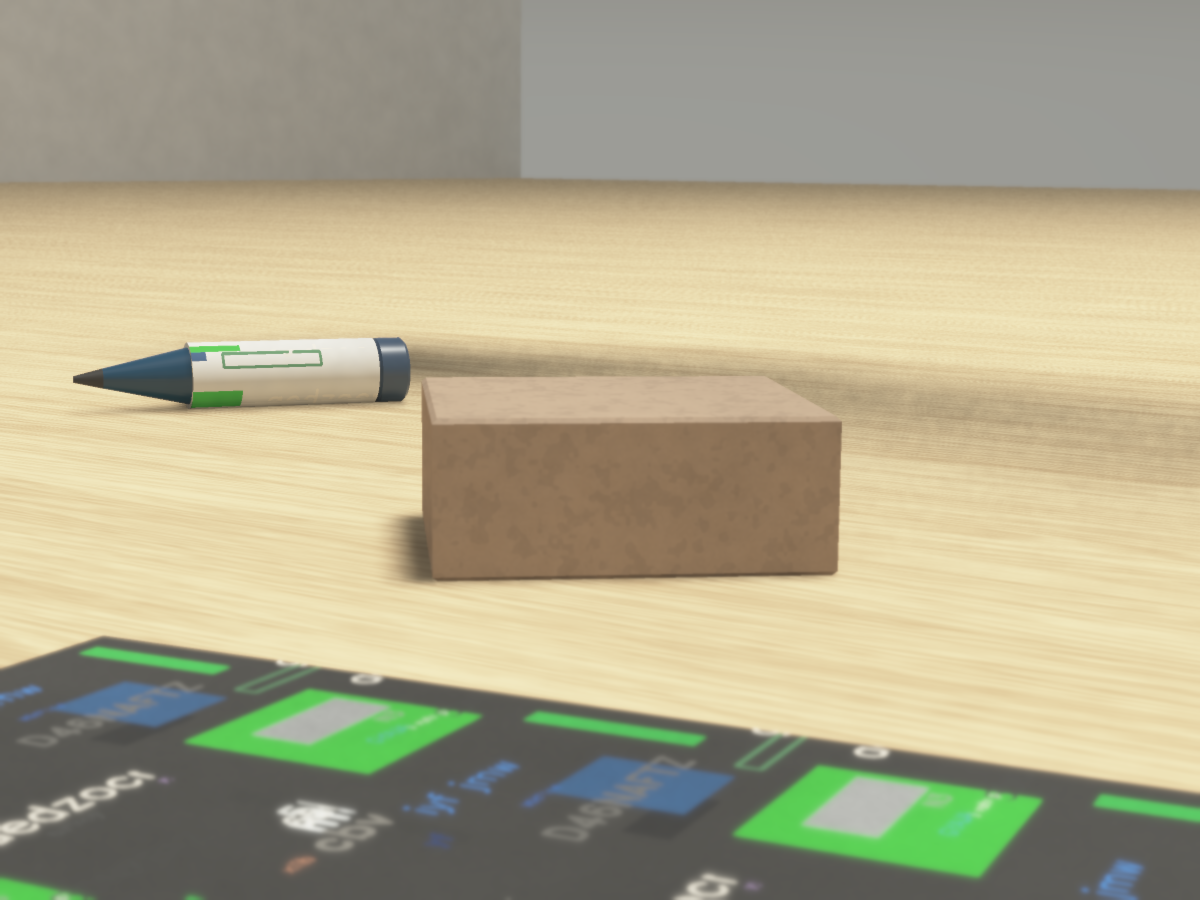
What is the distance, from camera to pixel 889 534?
363 mm

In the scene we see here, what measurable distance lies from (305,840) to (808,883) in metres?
0.043

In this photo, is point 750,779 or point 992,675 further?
point 992,675

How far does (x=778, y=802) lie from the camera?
18.0cm

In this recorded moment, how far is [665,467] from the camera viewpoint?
32.0 cm

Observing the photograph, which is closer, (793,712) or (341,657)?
(793,712)

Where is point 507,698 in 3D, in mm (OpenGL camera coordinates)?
(-10, -27, -214)

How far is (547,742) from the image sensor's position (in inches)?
7.80

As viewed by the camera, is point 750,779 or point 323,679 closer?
point 750,779

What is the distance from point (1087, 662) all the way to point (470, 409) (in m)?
0.110

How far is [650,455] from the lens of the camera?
0.320 meters

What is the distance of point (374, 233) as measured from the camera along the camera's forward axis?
1.690 meters

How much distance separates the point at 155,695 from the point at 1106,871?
103 mm

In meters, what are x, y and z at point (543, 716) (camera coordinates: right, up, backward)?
(-0.006, -0.028, -0.207)

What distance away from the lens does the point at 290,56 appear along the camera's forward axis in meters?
4.804

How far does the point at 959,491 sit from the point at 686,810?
9.58 inches

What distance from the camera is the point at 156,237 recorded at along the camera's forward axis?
157.4 centimetres
